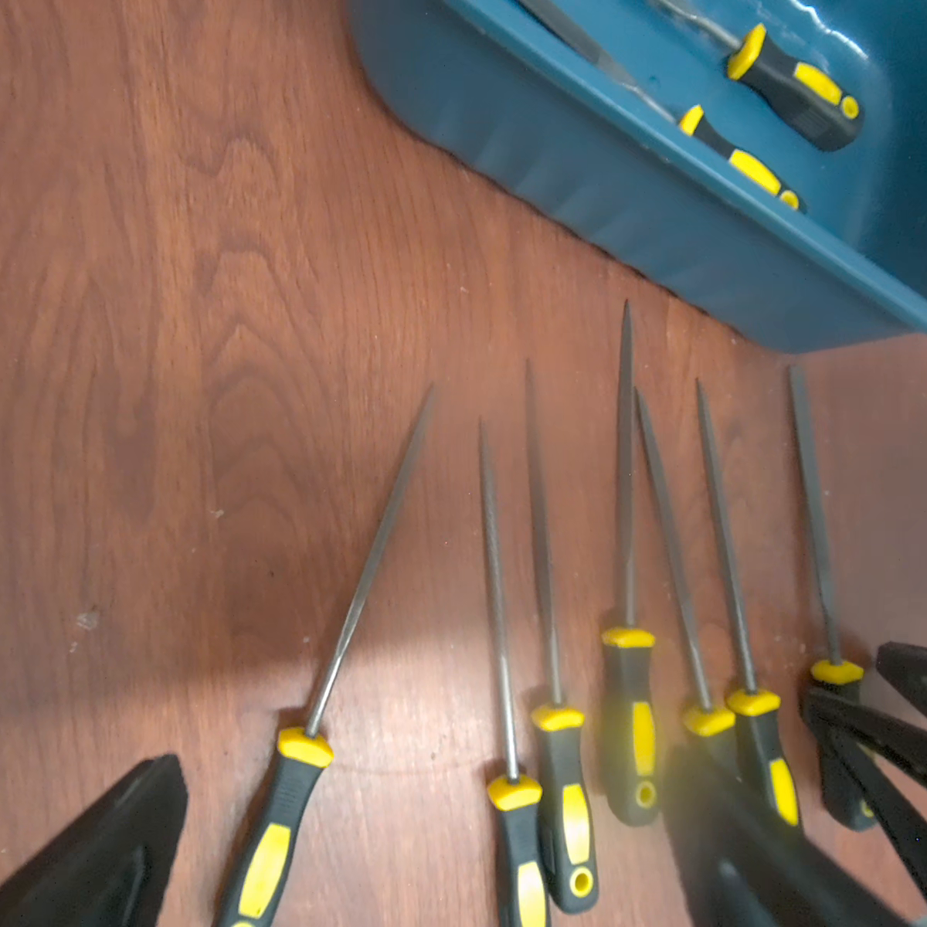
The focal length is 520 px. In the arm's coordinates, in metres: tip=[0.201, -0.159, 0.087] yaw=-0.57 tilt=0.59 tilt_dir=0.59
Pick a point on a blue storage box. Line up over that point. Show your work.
Blue storage box: at (925, 242)
Where the gripper would land: (367, 651)
Error right in the picture ~ 0.212 m
Error up in the picture ~ 0.140 m
Picture right, in the arm's axes = (cos(yaw), sin(yaw)) = (cos(-0.57), sin(-0.57)) = (0.842, -0.540)
Picture up, in the arm's axes = (-sin(yaw), cos(yaw)) = (0.540, 0.842)
Move = error right * picture right + error up * picture up = 0.212 * (0.842, -0.540) + 0.140 * (0.540, 0.842) = (0.254, 0.003) m
Goal = tip + move = (0.201, -0.159) + (0.254, 0.003) = (0.455, -0.156) m
Distance to move = sqrt(0.254**2 + 0.003**2) = 0.254 m
Already lined up (within 0.02 m)? 0.254 >= 0.02, so no
